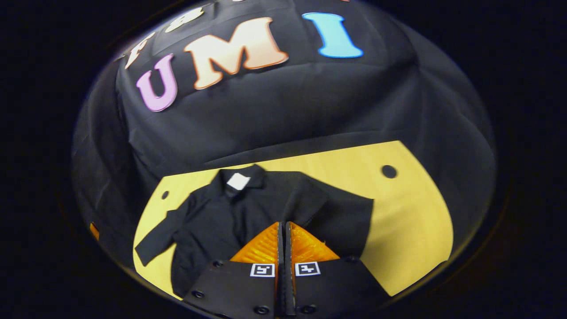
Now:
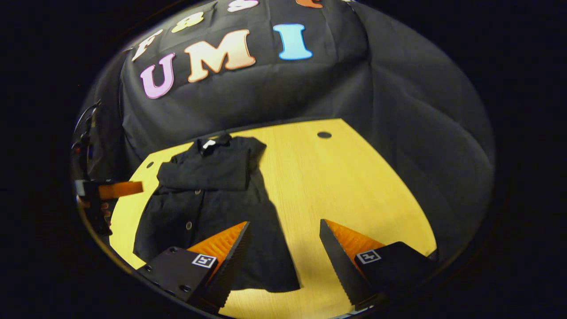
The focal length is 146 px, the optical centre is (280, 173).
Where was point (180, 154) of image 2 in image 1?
[200, 191]
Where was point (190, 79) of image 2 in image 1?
[198, 85]
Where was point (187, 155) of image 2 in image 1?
[209, 197]
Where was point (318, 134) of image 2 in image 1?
[381, 169]
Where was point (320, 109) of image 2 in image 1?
[368, 124]
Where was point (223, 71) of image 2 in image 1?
[243, 73]
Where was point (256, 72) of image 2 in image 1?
[291, 74]
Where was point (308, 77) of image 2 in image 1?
[357, 83]
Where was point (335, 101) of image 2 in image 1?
[385, 115]
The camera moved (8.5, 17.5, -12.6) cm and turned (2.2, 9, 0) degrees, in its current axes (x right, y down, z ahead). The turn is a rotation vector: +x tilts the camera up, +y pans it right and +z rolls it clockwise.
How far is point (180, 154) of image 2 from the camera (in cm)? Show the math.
Match in image 1: (200, 191)
Lens distortion: too large to triangulate
Depth ≈ 50.4 cm
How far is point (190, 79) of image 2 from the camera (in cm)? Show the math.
Match in image 1: (198, 85)
Lens distortion: too large to triangulate
Depth ≈ 47.7 cm
